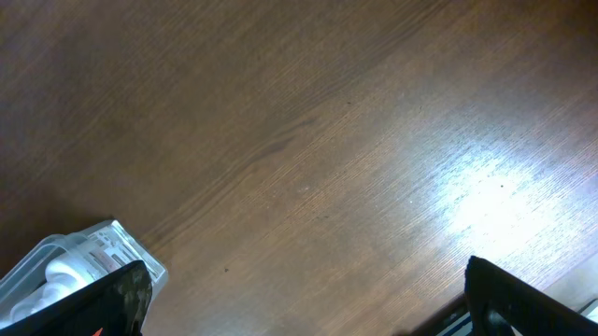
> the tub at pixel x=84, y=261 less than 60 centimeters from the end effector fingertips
Yes.
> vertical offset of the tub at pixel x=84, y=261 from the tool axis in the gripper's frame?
Down 14.2 centimeters.
